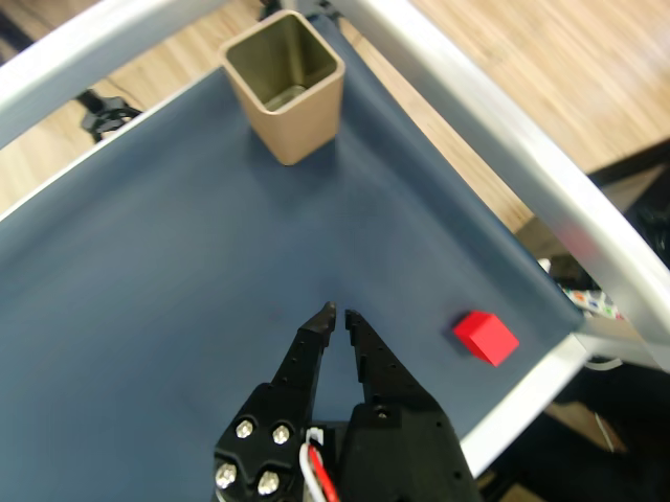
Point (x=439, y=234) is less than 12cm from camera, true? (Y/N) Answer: N
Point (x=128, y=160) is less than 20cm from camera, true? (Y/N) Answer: N
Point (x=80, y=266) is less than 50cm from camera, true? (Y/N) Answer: Y
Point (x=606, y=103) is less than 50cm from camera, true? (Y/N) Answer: N
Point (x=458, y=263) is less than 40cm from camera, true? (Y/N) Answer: Y
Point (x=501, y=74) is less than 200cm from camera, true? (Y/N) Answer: Y
